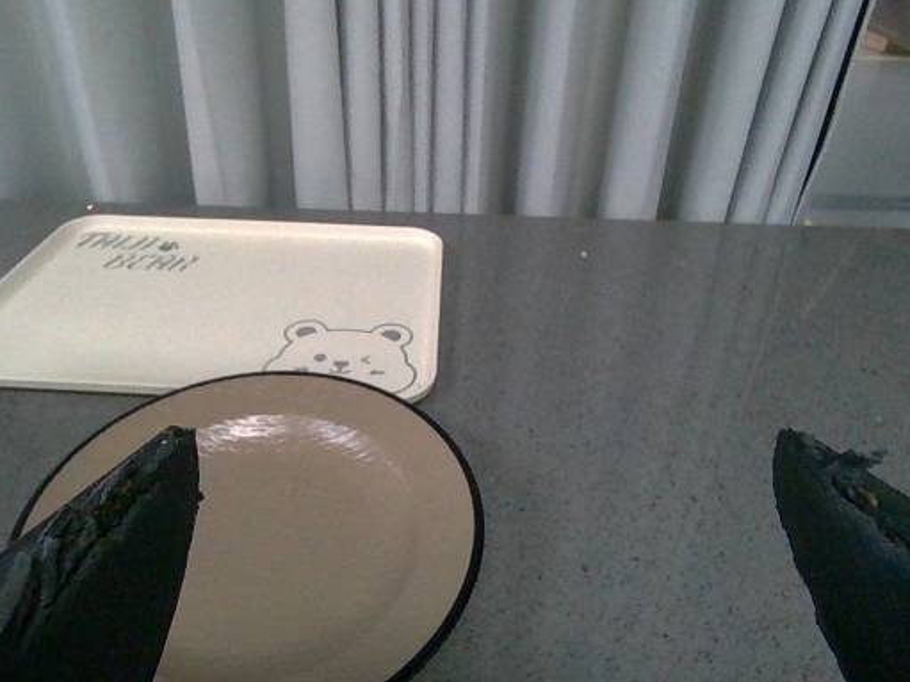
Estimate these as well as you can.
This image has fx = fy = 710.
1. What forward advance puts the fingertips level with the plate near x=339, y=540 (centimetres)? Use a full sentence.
The forward offset of the plate near x=339, y=540 from the gripper's fingertips along the approach axis is 17.7 centimetres.
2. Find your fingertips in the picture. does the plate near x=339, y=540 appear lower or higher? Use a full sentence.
In the picture, the plate near x=339, y=540 appears lower than the fingertips.
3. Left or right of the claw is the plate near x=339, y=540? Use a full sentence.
Measured against the claw, the plate near x=339, y=540 lies left.
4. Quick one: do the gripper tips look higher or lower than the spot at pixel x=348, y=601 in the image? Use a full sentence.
In the image, the gripper tips appear higher than the spot at pixel x=348, y=601.
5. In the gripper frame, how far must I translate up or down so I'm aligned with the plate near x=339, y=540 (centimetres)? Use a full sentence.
The up/down move of the end effector in its own frame that lines it up with the plate near x=339, y=540 is 22.5 centimetres down.
